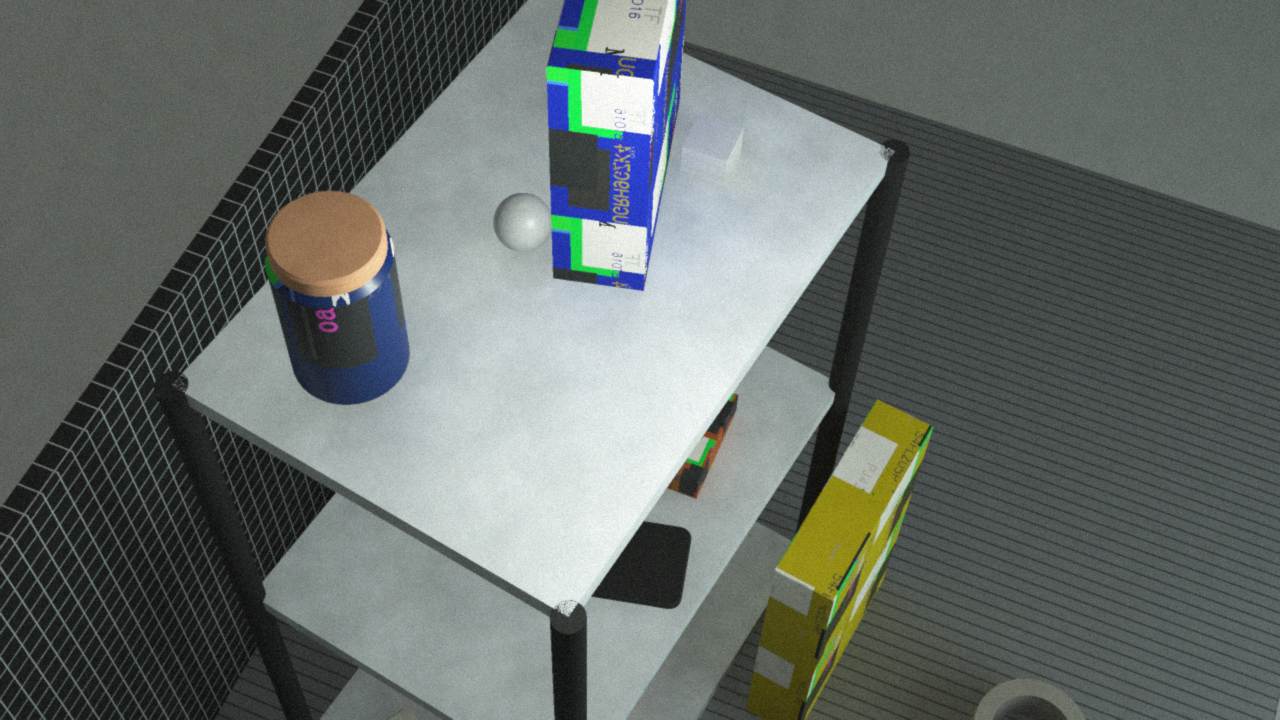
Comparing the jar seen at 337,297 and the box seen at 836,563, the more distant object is the box.
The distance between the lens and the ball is 111 centimetres.
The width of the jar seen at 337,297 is 7 centimetres.
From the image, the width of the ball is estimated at 4 centimetres.
